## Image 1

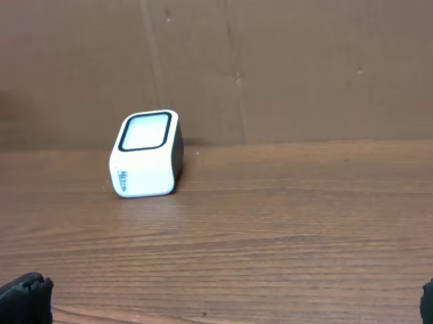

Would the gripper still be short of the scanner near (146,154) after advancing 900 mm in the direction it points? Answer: nope
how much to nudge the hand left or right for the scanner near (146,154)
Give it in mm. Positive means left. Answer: +139
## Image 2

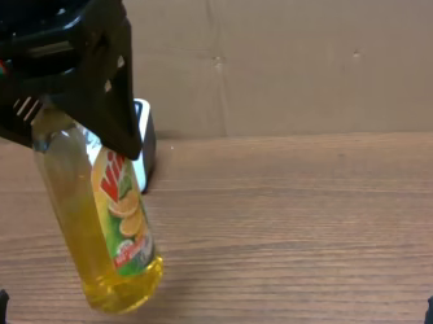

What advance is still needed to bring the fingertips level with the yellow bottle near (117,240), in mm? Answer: 135
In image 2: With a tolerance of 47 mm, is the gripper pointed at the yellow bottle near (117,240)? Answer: nope
